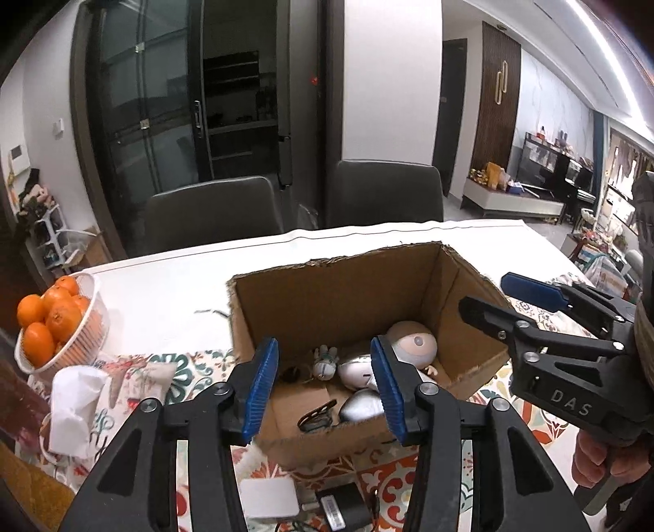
Question: Give me the difference in range between the box near x=327, y=303 and the spot at pixel x=238, y=422, the first being farther. (Unit: metres) Leave out the unit.
Answer: 0.20

Question: Judge whether the worktop near x=164, y=282 lies more than 0.3 metres away from the camera.
Answer: Yes.

